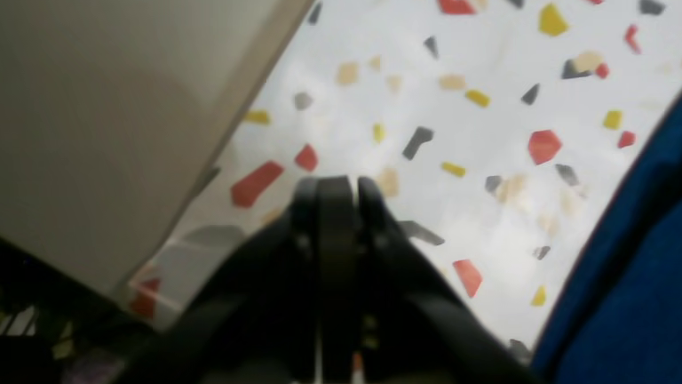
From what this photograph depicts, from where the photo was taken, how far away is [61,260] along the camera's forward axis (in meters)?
0.18

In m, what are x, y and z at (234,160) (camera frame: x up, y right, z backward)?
(0.011, -0.038, -0.174)

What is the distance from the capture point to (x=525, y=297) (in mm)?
183

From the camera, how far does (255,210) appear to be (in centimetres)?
17.5

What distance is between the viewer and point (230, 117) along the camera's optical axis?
0.19m

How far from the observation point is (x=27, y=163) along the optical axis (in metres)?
0.18

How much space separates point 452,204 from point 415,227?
17mm

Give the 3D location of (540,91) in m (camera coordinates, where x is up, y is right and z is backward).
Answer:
(0.039, 0.079, -0.197)

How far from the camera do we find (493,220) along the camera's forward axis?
188 millimetres

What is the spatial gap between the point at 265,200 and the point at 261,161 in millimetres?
14

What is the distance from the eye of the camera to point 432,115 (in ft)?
0.63

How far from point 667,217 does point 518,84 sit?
0.08 metres

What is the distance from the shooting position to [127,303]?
0.15 m

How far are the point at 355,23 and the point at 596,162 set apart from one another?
108mm

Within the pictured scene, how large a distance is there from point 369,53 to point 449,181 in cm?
5.7

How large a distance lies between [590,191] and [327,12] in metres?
0.12

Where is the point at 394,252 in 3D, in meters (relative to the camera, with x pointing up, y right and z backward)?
(-0.012, 0.010, -0.094)

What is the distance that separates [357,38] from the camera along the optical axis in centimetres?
18.8
